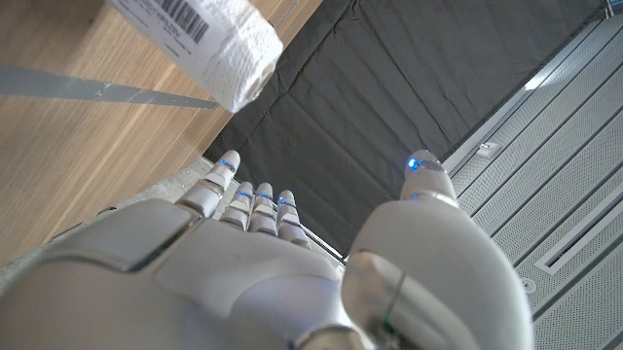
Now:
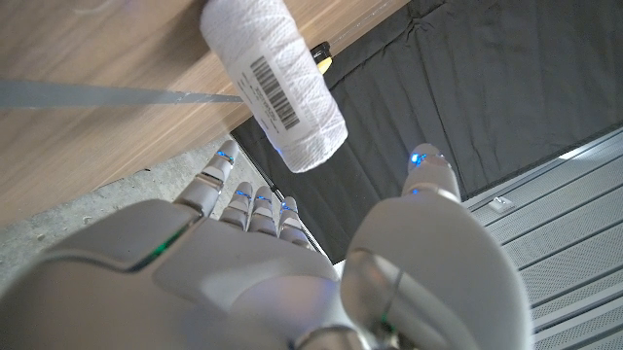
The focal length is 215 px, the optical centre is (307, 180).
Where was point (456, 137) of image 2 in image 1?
[426, 93]
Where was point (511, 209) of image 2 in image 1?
[499, 150]
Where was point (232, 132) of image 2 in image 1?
[205, 154]
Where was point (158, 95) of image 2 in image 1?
[60, 83]
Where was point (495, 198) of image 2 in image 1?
[482, 145]
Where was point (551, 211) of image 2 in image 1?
[535, 140]
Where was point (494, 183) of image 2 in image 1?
[475, 127]
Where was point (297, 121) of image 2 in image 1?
[205, 26]
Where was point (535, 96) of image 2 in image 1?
[488, 32]
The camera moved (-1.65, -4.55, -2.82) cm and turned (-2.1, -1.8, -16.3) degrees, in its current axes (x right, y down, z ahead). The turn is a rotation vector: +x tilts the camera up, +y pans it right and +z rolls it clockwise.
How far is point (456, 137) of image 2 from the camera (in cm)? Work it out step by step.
Match in image 1: (426, 93)
Lens distortion: small, but non-square pixels can throw off triangulation
Depth ≈ 94.6 cm
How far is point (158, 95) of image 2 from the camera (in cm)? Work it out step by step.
Match in image 1: (60, 83)
Lens distortion: small, but non-square pixels can throw off triangulation
Depth ≈ 17.4 cm
